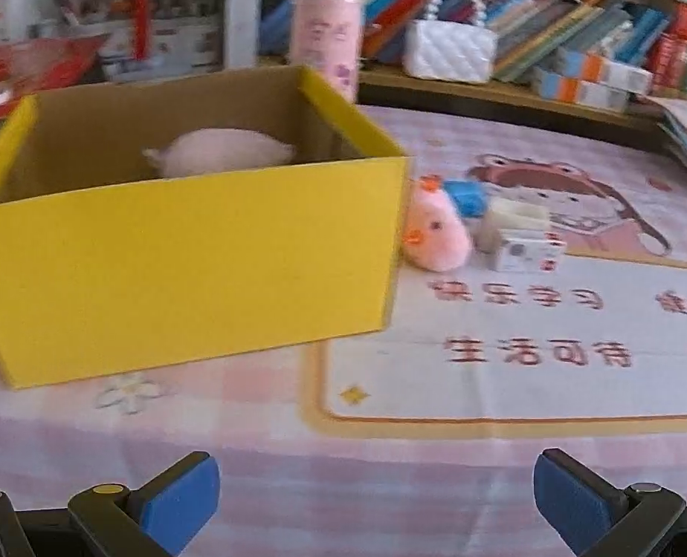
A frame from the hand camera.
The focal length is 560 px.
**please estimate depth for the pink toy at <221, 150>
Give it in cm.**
40.9 centimeters or so.

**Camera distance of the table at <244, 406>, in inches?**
Around 11.5 inches.

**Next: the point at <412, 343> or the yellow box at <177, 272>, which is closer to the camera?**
The yellow box at <177, 272>, it seems.

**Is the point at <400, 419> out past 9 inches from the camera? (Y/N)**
Y

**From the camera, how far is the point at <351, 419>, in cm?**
Depth: 29.0 centimeters.

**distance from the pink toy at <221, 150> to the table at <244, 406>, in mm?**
About 208 millimeters.

